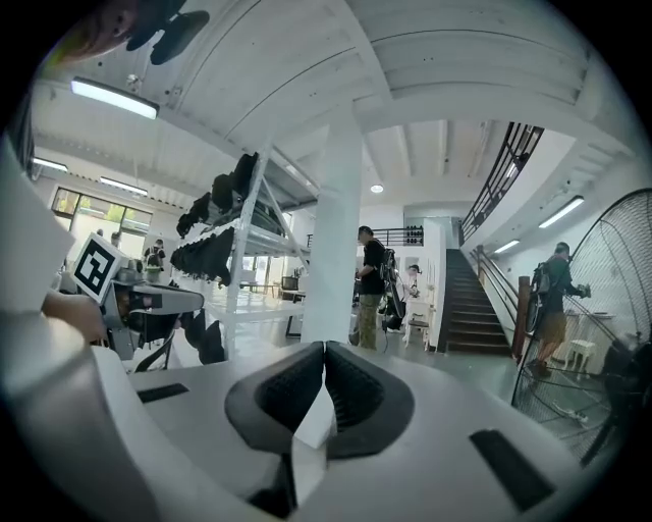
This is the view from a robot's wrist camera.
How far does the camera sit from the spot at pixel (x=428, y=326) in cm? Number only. 214.4
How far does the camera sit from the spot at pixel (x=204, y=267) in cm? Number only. 61.6
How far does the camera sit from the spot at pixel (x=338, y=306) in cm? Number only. 85.9
